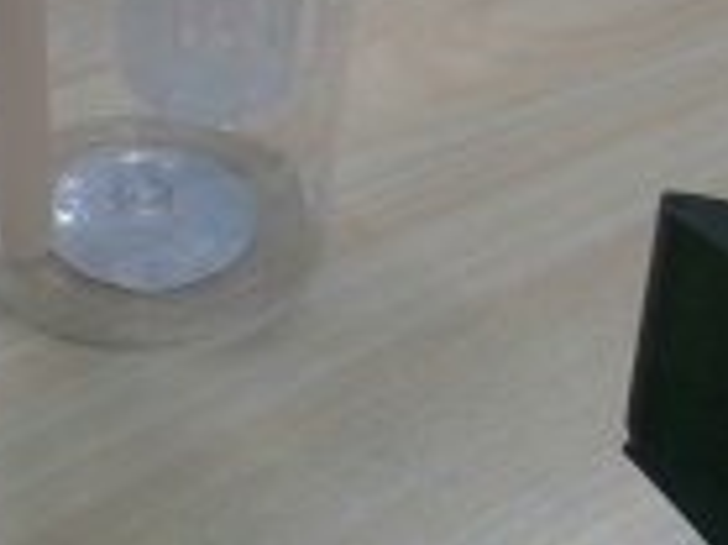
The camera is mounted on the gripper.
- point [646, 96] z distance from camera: 10.7 inches
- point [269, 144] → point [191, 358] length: 1.6 inches
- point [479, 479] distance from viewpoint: 7.3 inches
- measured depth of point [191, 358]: 7.7 inches
